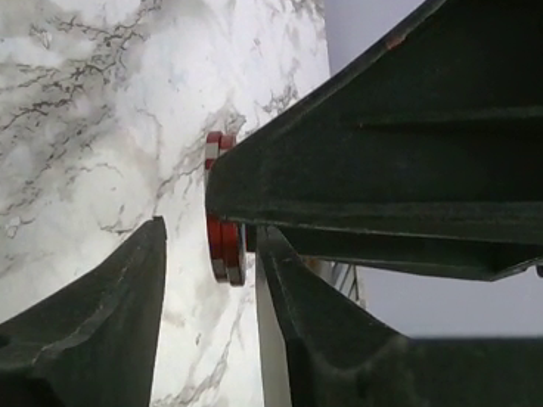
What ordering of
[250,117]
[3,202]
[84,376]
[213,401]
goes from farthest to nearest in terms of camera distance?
1. [250,117]
2. [213,401]
3. [3,202]
4. [84,376]

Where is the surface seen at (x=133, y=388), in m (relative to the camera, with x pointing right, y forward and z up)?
(-0.024, 0.099, -0.031)

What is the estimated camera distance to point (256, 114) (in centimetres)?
41.9

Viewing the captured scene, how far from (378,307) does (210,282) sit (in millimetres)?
489

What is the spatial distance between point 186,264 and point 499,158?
20.9 cm

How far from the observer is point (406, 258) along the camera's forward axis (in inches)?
6.66

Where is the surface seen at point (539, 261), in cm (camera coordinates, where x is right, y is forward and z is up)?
(6.8, 15.3, -1.5)

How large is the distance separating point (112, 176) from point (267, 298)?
0.530 feet

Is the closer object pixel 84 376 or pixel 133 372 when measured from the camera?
pixel 84 376

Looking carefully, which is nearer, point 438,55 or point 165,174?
point 438,55

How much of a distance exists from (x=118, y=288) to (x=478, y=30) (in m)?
0.098

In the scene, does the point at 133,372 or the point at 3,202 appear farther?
the point at 3,202

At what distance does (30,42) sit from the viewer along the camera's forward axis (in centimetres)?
19.3

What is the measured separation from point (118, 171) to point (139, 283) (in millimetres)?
152

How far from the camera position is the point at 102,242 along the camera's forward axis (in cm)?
23.5

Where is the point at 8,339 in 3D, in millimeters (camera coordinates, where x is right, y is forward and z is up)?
(-35, 76, -18)

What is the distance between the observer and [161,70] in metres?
0.284

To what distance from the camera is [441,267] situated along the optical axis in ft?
0.558

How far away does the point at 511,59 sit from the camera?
133mm

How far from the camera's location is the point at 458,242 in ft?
0.558

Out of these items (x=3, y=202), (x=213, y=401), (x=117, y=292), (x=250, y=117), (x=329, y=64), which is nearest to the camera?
(x=117, y=292)

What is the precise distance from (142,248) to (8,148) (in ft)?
0.299

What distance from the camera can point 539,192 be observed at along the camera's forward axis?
0.126 meters
